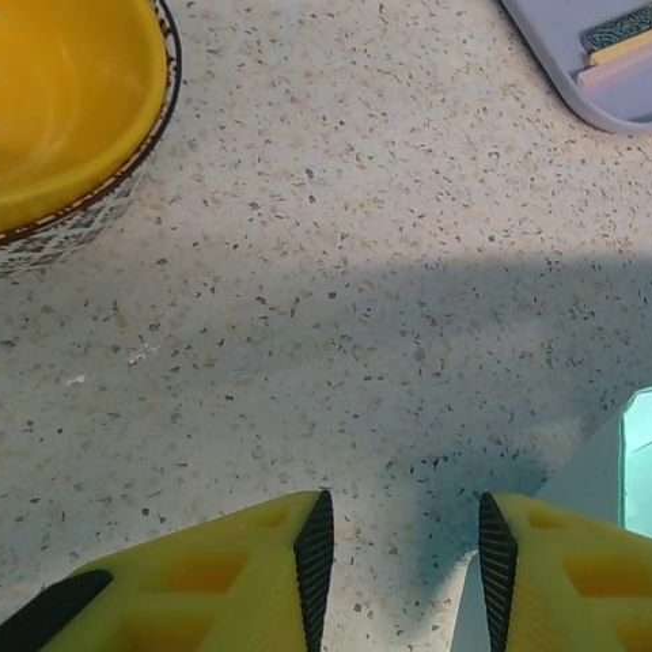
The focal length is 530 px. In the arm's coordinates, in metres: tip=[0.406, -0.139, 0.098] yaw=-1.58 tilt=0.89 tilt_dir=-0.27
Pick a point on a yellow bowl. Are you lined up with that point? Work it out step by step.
Yellow bowl: pixel (46, 95)
Going straight down, the gripper lands at: (326, 525)
Error right in the picture ≈ -0.097 m
Error up in the picture ≈ 0.116 m
Picture right, in the arm's axes = (cos(yaw), sin(yaw)) = (cos(-1.58), sin(-1.58)) = (-0.009, -1.000)
Picture up, in the arm's axes = (-sin(yaw), cos(yaw)) = (1.000, -0.009)
Move = error right * picture right + error up * picture up = -0.097 * (-0.009, -1.000) + 0.116 * (1.000, -0.009) = (0.117, 0.096) m
Target = tip + move = (0.406, -0.139) + (0.117, 0.096) = (0.523, -0.043) m
Distance to move = sqrt(0.117^2 + 0.096^2) = 0.151 m
Lined up (within 0.02 m)? 0.151 >= 0.02, so no
